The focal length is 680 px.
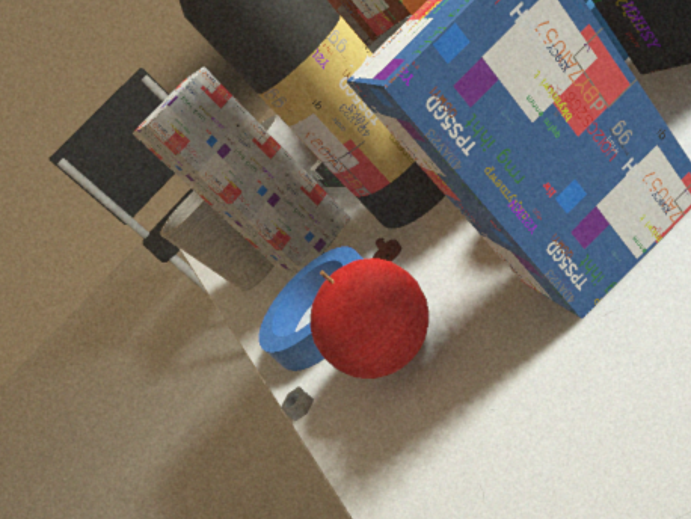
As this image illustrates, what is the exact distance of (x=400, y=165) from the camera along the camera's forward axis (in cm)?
52.6

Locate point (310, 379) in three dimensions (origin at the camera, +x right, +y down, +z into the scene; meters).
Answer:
(-0.026, 0.087, 0.493)

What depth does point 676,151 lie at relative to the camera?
1.078 ft

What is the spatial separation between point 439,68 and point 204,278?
0.616 m

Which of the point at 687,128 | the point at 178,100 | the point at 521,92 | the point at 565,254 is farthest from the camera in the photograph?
the point at 178,100

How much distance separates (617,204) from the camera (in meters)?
0.328

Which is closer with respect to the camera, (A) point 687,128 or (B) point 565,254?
(B) point 565,254

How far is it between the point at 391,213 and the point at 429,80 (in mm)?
271

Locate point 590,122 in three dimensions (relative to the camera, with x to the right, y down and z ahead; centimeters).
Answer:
(11.4, -6.3, 31.1)

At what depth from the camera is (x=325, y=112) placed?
0.502m

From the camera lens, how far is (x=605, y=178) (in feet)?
1.057

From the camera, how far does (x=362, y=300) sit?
387 millimetres

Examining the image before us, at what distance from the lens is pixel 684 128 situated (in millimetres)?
389

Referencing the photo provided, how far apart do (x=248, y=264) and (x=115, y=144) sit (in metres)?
1.690

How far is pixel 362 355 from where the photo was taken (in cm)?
39.0

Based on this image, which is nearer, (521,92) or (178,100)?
(521,92)

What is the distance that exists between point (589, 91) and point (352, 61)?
0.754 ft
